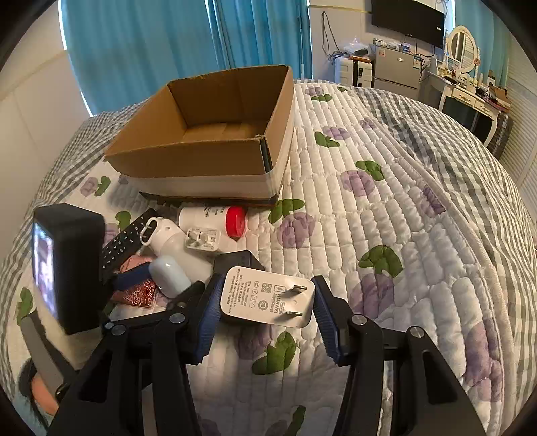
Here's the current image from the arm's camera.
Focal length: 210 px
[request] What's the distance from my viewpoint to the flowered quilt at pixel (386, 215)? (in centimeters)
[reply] About 17.9cm
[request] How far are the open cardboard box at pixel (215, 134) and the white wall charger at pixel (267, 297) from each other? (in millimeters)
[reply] About 312mm
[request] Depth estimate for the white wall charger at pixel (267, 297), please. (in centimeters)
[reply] About 10.1cm
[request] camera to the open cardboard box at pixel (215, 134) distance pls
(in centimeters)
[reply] About 32.7cm
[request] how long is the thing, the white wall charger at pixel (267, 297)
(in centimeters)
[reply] About 4.7cm
